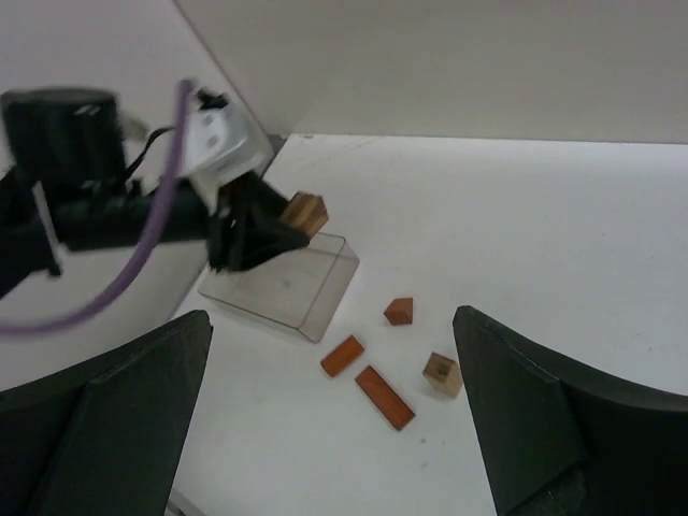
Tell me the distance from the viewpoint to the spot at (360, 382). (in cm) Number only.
56.1
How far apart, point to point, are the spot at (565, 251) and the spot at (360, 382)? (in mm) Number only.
321
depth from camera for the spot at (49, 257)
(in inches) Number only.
11.5
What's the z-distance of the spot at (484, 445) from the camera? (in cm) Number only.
11.8
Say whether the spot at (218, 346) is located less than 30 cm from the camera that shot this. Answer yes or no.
no
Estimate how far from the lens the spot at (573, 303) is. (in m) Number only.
0.516
